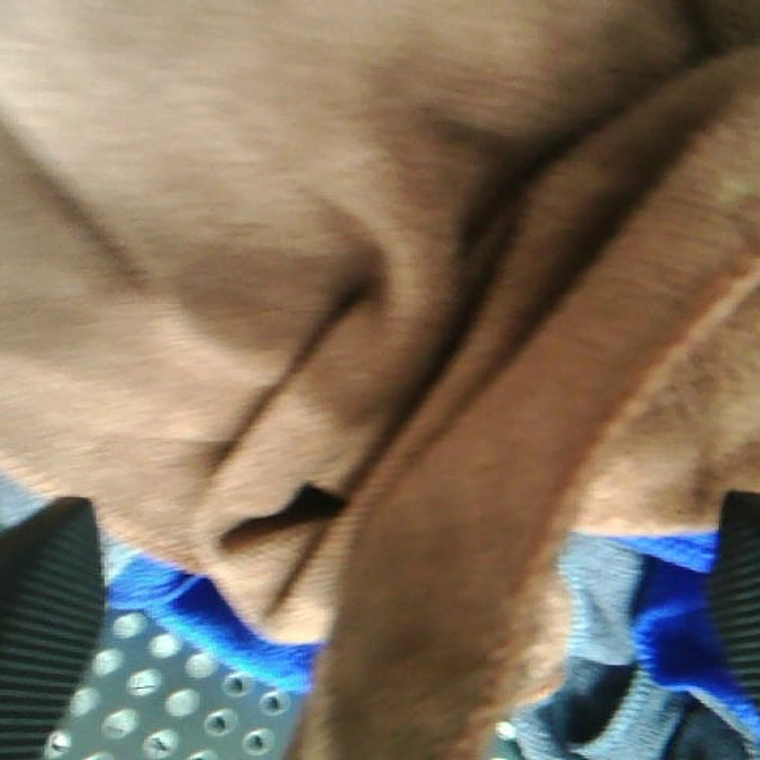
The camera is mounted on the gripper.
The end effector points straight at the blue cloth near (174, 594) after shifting 58 mm left and 57 mm down.
